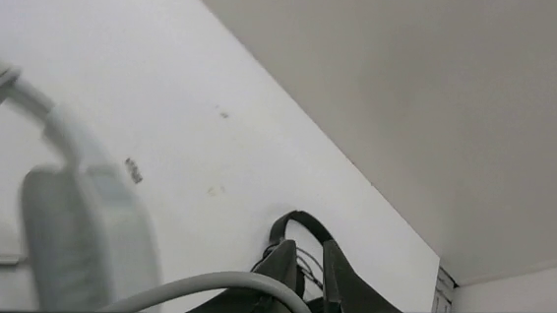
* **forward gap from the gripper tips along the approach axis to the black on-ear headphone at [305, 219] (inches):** 10.3
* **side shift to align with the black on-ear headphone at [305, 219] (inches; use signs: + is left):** +0.9
